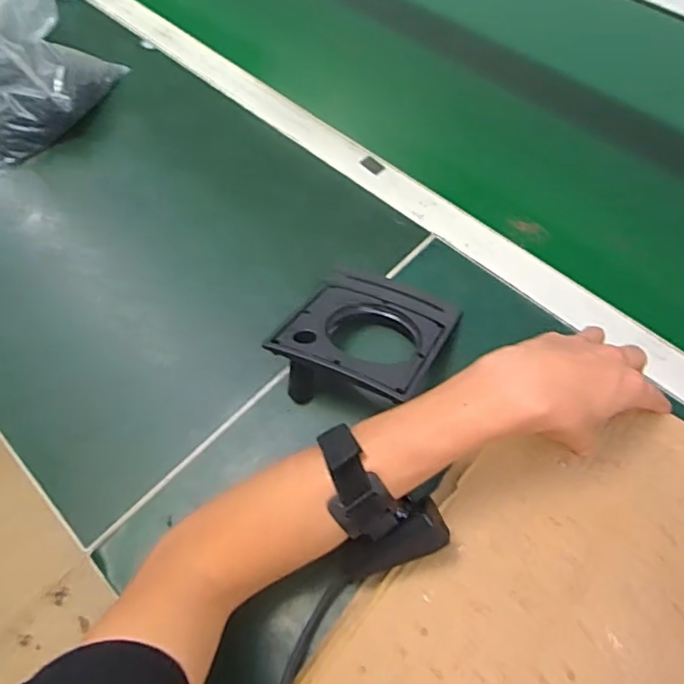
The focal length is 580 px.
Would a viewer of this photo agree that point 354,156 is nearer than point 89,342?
No

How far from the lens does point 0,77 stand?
65.5cm

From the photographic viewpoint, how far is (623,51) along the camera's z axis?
37.97 inches

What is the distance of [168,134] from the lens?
0.664 m

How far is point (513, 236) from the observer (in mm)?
545

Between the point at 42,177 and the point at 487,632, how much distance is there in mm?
629

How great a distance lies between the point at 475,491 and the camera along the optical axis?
0.421 meters

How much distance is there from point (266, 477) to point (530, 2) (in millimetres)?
1045

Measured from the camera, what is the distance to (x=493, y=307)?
505 millimetres

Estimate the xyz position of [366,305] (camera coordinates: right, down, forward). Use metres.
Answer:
(0.021, -0.030, 0.484)

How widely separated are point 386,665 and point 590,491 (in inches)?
7.40

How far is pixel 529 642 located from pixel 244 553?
0.636 feet

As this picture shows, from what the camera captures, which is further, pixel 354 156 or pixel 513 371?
pixel 354 156

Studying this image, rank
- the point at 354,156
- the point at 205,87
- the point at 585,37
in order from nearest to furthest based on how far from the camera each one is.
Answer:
1. the point at 354,156
2. the point at 205,87
3. the point at 585,37

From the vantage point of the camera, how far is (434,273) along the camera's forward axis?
531 mm

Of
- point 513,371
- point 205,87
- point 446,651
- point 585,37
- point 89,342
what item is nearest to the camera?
point 513,371

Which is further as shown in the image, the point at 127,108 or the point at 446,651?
the point at 127,108

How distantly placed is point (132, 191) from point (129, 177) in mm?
21

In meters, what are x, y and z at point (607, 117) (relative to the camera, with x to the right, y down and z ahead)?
(0.349, -0.296, 0.752)

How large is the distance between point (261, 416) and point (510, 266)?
263 mm

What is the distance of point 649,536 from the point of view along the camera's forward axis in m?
0.399

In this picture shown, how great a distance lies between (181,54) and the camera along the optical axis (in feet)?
2.354

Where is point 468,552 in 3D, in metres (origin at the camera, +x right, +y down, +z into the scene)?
(0.088, 0.147, 0.403)
